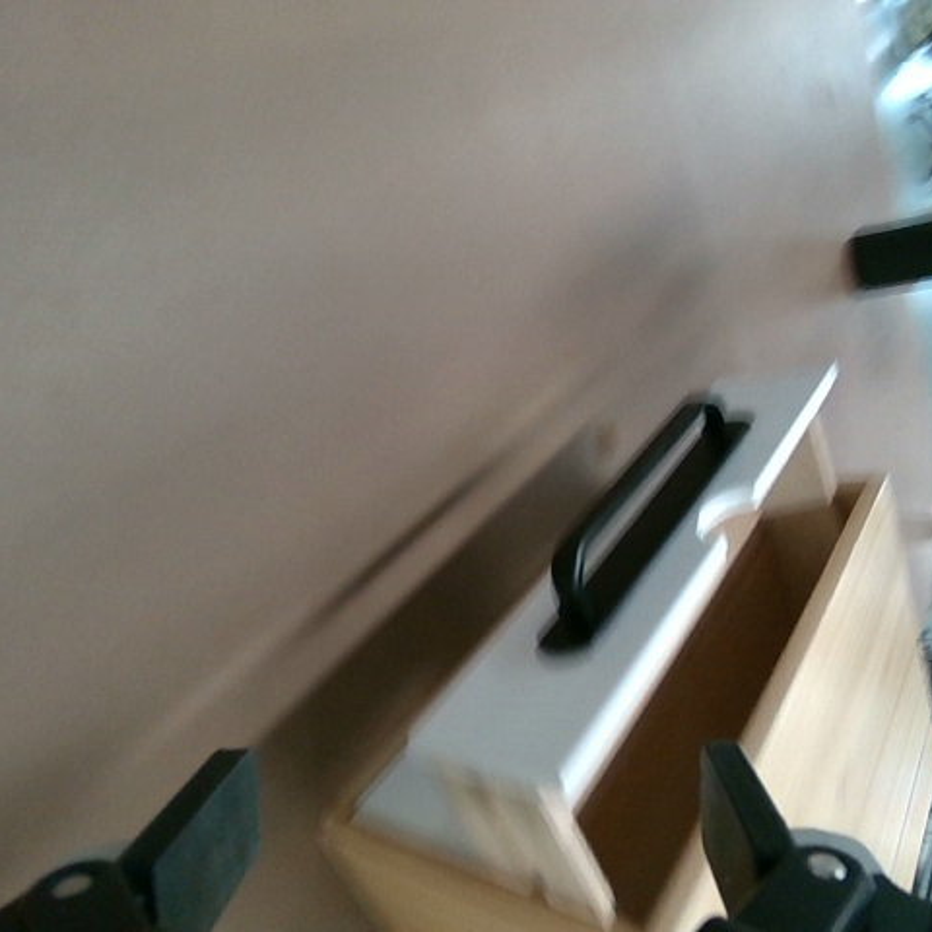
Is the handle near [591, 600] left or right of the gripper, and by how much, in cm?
3.6 cm to the right

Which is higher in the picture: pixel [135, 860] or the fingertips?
the fingertips

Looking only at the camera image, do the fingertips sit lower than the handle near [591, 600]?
yes

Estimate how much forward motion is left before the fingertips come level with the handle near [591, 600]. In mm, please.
160 mm

